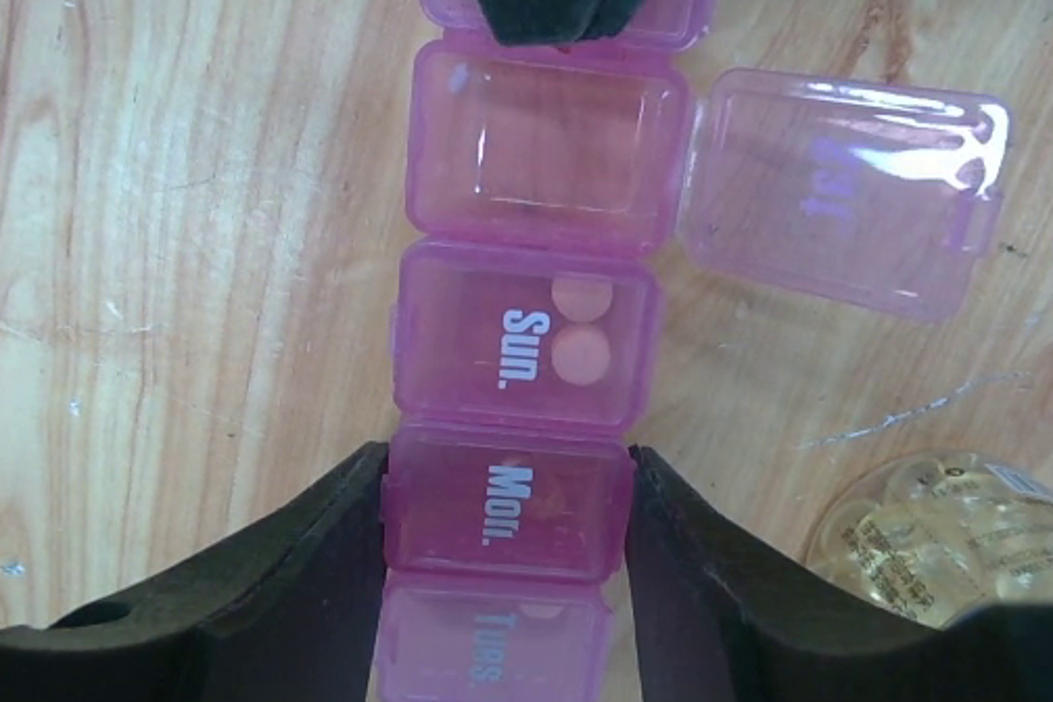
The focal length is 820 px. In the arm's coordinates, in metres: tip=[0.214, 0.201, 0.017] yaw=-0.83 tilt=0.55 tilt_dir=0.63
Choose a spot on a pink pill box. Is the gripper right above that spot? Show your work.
Pink pill box: pixel (469, 646)
Spot straight below the gripper: (508, 467)
Offset right in the picture ~ -0.007 m
Offset up in the picture ~ -0.025 m
Picture right, in the arm's axes = (cos(yaw), sin(yaw)) = (cos(-0.83), sin(-0.83)) = (0.675, -0.738)
Picture up, in the arm's axes = (-sin(yaw), cos(yaw)) = (0.738, 0.675)
Move = offset right * picture right + offset up * picture up = -0.007 * (0.675, -0.738) + (-0.025) * (0.738, 0.675) = (-0.023, -0.012) m
Goal = tip + move = (0.214, 0.201) + (-0.023, -0.012) = (0.191, 0.189) m
Distance to move = sqrt((-0.023)**2 + (-0.012)**2) = 0.026 m
Lined up (within 0.02 m)? 0.026 >= 0.02, so no
